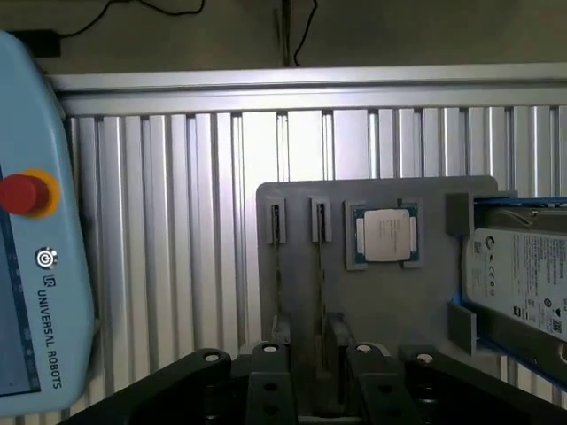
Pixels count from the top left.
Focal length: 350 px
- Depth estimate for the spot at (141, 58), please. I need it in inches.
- 44.6 inches
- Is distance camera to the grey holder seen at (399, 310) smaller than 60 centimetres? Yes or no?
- yes
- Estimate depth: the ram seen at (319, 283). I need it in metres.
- 0.298 metres
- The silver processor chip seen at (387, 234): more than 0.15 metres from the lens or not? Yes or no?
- yes
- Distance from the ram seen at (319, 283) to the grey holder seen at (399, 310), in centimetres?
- 7.3 centimetres
